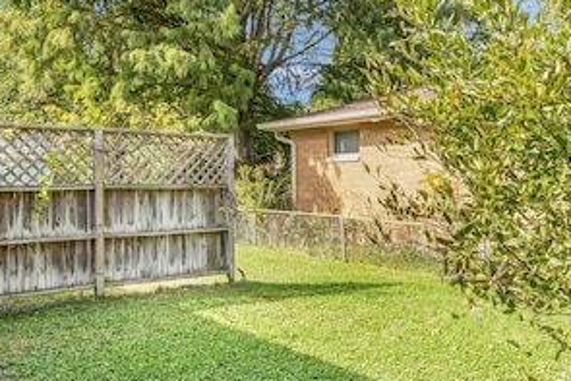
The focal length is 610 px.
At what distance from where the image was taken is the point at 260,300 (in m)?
7.80

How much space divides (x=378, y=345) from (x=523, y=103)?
356 cm

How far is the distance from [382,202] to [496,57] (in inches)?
38.8

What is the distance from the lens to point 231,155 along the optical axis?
8961mm

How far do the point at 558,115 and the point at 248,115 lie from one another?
51.6 ft

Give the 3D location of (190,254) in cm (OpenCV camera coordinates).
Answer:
(-134, 91, 870)

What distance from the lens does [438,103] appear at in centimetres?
325

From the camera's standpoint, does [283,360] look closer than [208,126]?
Yes

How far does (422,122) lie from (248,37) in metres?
15.3

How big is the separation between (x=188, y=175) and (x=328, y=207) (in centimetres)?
646

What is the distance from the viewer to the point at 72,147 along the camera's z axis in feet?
25.1

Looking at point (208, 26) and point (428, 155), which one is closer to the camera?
point (428, 155)

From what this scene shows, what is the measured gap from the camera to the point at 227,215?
8831 mm

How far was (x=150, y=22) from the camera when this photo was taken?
17.5 m

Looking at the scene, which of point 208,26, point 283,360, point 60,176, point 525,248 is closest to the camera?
point 525,248

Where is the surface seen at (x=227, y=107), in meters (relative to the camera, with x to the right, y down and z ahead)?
(-1.49, -2.17, 15.86)

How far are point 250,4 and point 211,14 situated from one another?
5.54 ft

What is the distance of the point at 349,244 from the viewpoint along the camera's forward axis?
11.3 meters

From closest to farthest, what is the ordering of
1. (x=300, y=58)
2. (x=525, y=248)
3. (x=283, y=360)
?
(x=525, y=248)
(x=283, y=360)
(x=300, y=58)

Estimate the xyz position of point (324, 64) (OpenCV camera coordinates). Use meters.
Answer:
(1.27, -4.05, 19.41)

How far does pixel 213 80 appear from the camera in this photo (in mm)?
16463

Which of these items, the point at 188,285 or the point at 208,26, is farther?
the point at 208,26

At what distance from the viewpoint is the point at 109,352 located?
5.55 meters
